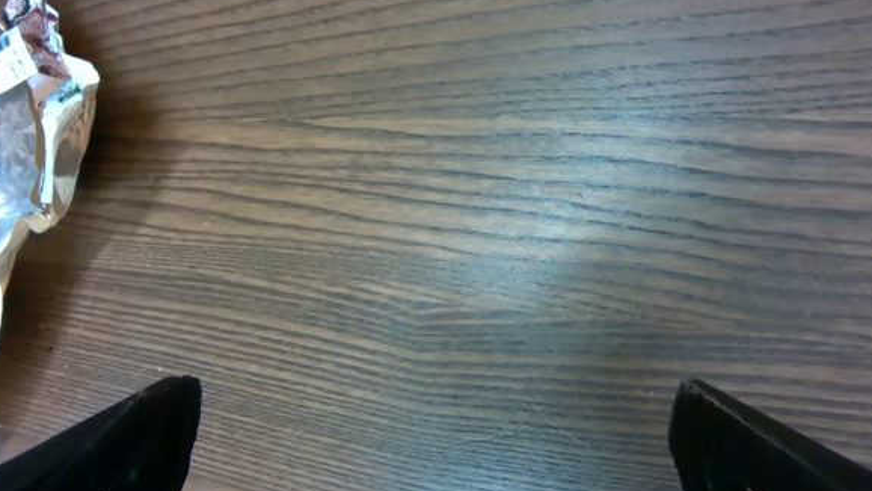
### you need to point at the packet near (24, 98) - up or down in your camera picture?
up

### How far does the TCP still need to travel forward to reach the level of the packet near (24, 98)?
14.0 cm

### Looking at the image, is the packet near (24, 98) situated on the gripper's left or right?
left

